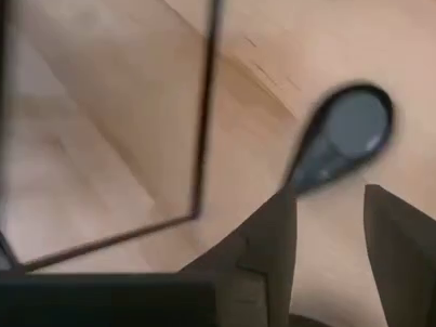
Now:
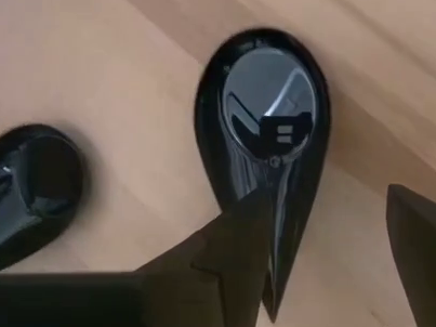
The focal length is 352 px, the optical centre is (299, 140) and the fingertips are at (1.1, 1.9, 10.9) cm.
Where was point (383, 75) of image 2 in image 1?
out of view
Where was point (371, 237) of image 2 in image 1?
out of view
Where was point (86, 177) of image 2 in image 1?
[393, 121]
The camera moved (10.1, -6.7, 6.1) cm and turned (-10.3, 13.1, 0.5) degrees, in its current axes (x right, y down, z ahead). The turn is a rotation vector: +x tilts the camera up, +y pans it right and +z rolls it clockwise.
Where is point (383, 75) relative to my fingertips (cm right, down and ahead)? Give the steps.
Match in image 1: out of view, so can't triangulate
Estimated depth ≈ 12.6 cm
Right of the camera = (x - centre x) × depth / focal length = (383 - 299) × 12.6 / 352 = 3.0 cm
Down from the camera = (y - centre y) × depth / focal length = (75 - 140) × 12.6 / 352 = -2.3 cm
From the fingertips = (right, down, depth) - fingertips = (3.0, -2.3, 12.6) - (1.1, 1.9, 10.9) = (1.9, -4.2, 1.7) cm
Is that point where the fingertips would close? no
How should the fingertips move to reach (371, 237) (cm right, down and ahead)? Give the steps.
Match in image 1: out of view, so can't triangulate
Estimated depth ≈ 13.5 cm
Right of the camera = (x - centre x) × depth / focal length = (371 - 299) × 13.5 / 352 = 2.8 cm
Down from the camera = (y - centre y) × depth / focal length = (237 - 140) × 13.5 / 352 = 3.7 cm
From the fingertips = (right, down, depth) - fingertips = (2.8, 3.7, 13.5) - (1.1, 1.9, 10.9) = (1.7, 1.8, 2.6) cm
Is that point where the fingertips would close? no
